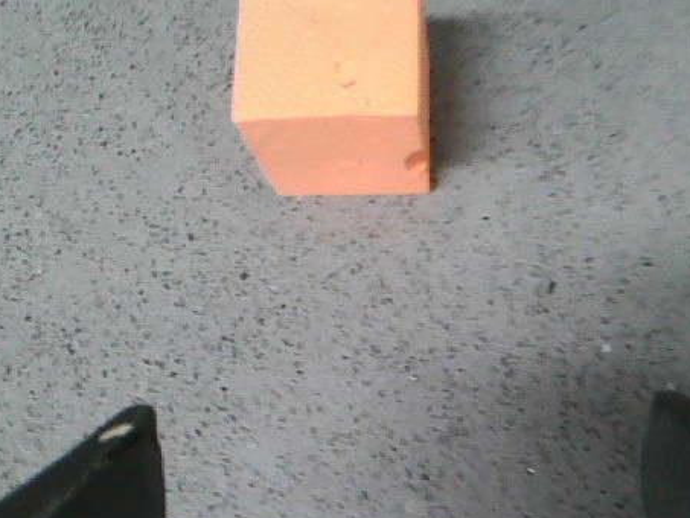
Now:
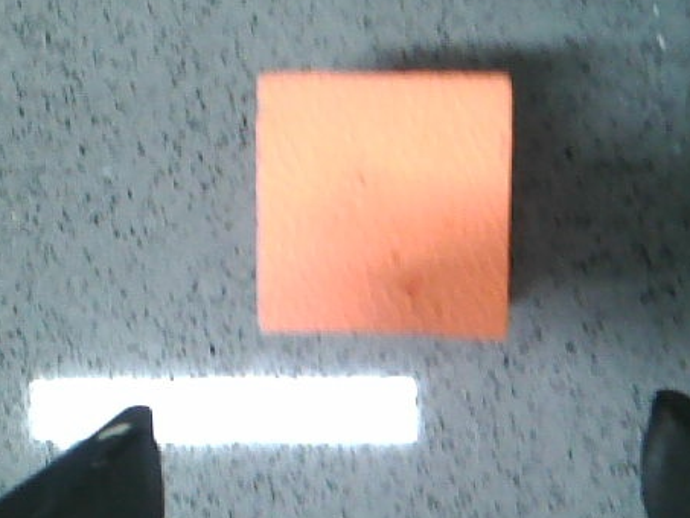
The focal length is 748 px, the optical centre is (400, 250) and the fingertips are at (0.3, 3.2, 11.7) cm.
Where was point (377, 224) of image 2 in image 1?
[324, 47]
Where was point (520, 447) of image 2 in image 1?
[448, 299]
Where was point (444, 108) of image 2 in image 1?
out of view
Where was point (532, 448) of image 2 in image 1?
[458, 299]
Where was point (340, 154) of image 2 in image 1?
[298, 6]
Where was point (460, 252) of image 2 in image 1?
[383, 60]
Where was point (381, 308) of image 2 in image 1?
[325, 99]
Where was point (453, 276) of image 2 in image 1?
[378, 76]
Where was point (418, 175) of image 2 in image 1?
[353, 15]
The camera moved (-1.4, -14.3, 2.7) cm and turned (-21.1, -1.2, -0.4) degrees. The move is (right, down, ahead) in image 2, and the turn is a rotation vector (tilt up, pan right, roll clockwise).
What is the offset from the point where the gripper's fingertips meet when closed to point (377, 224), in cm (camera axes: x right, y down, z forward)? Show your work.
In image 1: (324, 47)
Lens distortion: small
Corrected for the turn = (324, 47) rotated by (21.1, 1.2, 0.4) degrees = (329, -299)
Shift in y = -299 - 224 = -523 px
Pixels from centre = -299 - 250 = -549 px
Depth = (focal length · move down - pixels from centre · move ahead) / shift = (748 · (-14.3) - (-549) · 2.7) / (-523) = (-10696.4 - (-1482.3)) / (-523) = -9214.1 / (-523) = 17.6 cm
Right of the camera = (x - centre x) · depth / focal length = (377 - 400) · 17.6 / 748 = -0.5 cm
Down from the camera = (y - centre y) · depth / focal length = (224 - 250) · 17.6 / 748 = -0.6 cm
From the fingertips = (right, down, depth) - fingertips = (-0.5, -0.6, 17.6) - (0.3, 3.2, 11.7) = (-0.8, -3.8, 5.9) cm
Would closing now pinch that exact spot? no
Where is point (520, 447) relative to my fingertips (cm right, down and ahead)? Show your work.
In image 1: (448, 299)
Lens distortion: small
Corrected for the turn = (448, 299) rotated by (21.1, 1.2, 0.4) degrees = (467, 17)
Shift in y = 17 - 447 = -430 px
Pixels from centre = 17 - 250 = -233 px
Depth = (focal length · move down - pixels from centre · move ahead) / shift = (748 · (-14.3) - (-233) · 2.7) / (-430) = (-10696.4 - (-629.1)) / (-430) = -10067.3 / (-430) = 23.4 cm
Right of the camera = (x - centre x) · depth / focal length = (520 - 400) · 23.4 / 748 = 3.8 cm
Down from the camera = (y - centre y) · depth / focal length = (447 - 250) · 23.4 / 748 = 6.2 cm
From the fingertips = (right, down, depth) - fingertips = (3.8, 6.2, 23.4) - (0.3, 3.2, 11.7) = (3.5, 3.0, 11.7) cm
Would closing now pinch that exact spot? no
